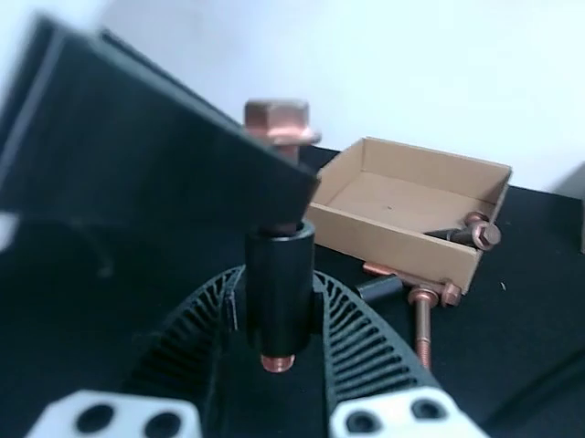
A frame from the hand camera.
[request] What distance is the spot at (452, 231) from the camera at?
A) 6.8 in
B) 3.8 in
C) 12.2 in
[reply] C
[request] For the spot at (464, 224) and the spot at (59, 336), whose distance to the camera is larger?
A) the spot at (464, 224)
B) the spot at (59, 336)
[reply] A
[request] For this photo, is the spot at (277, 289) or the spot at (303, 353) closer to the camera?
A) the spot at (277, 289)
B) the spot at (303, 353)
[reply] A
[request] Give the depth of the spot at (28, 350) relative to the camera.
A) 10.4 in
B) 1.1 in
C) 4.9 in
D) 2.3 in
[reply] A
[request] Let me check the distance from the spot at (572, 36) to the spot at (452, 231).
A) 8.4 in
B) 13.1 in
[reply] A
